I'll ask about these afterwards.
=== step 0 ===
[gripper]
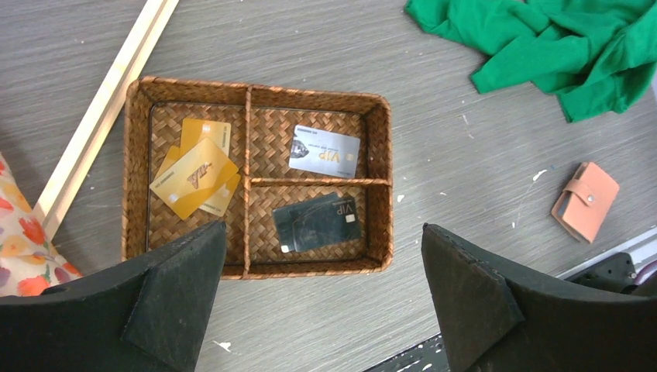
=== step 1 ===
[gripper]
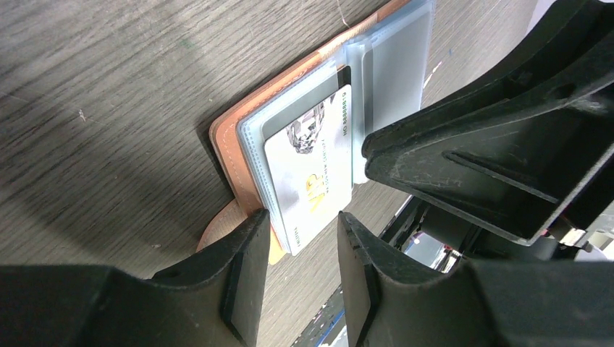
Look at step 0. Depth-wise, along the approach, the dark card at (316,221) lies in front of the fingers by 15 centimetres.
